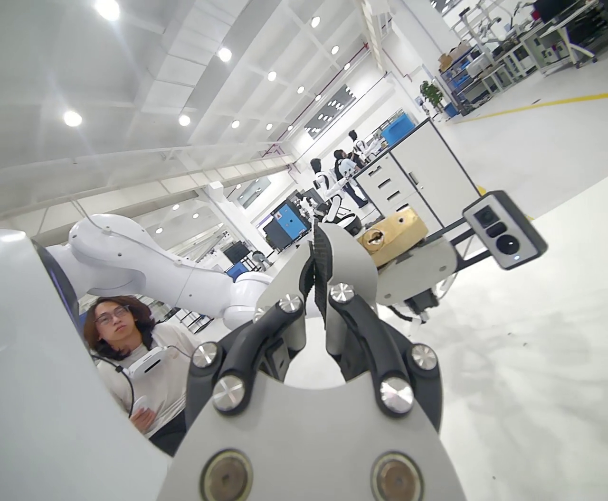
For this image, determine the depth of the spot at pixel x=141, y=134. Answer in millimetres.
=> The camera is 4185 millimetres from the spot at pixel x=141, y=134.
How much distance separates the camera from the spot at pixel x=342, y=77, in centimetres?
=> The spot at pixel x=342, y=77 sits about 600.1 centimetres away.
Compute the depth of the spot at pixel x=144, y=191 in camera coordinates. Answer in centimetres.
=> About 458.3 centimetres from the camera.
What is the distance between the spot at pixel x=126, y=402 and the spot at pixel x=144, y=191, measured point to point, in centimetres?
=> ~484.8 centimetres
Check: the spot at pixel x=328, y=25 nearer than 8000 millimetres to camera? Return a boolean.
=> True
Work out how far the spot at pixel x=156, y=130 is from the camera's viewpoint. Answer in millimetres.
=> Maybe 4313 millimetres.
